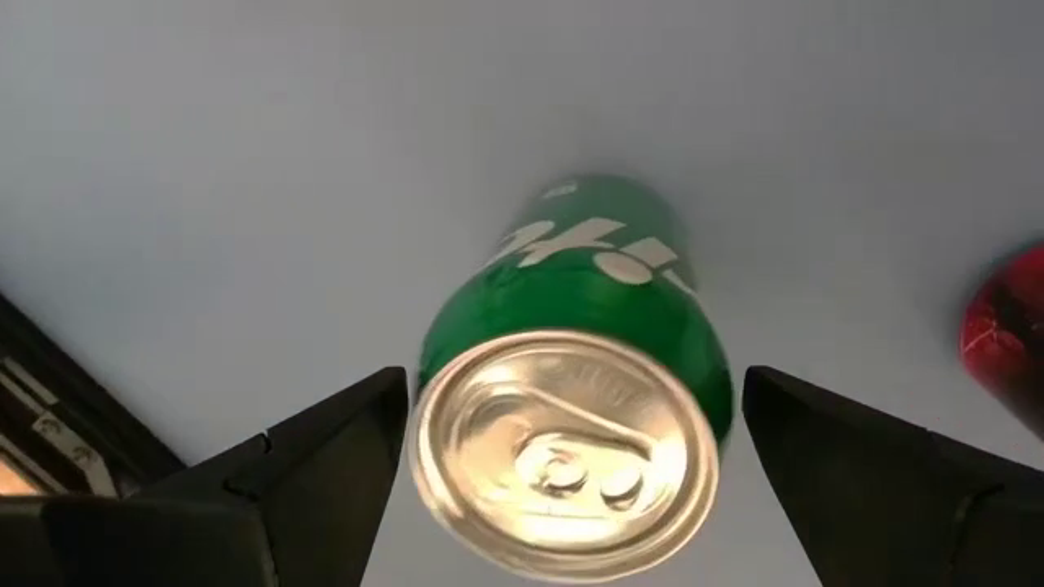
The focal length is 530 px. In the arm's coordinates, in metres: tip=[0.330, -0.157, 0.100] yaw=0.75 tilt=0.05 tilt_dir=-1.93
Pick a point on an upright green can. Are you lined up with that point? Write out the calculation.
Upright green can: pixel (571, 375)
Spot straight below the gripper: (575, 390)
Offset right in the picture ~ -0.002 m
Offset up in the picture ~ 0.011 m
Picture right, in the arm's axes = (cos(yaw), sin(yaw)) = (cos(0.75), sin(0.75)) = (0.732, 0.682)
Picture up, in the arm's axes = (-sin(yaw), cos(yaw)) = (-0.682, 0.732)
Move = offset right * picture right + offset up * picture up = -0.002 * (0.732, 0.682) + 0.011 * (-0.682, 0.732) = (-0.009, 0.007) m
Goal = tip + move = (0.330, -0.157) + (-0.009, 0.007) = (0.321, -0.150) m
Distance to move = sqrt((-0.009)**2 + 0.007**2) = 0.011 m
Lined up (within 0.02 m)? 0.011 < 0.02, so yes
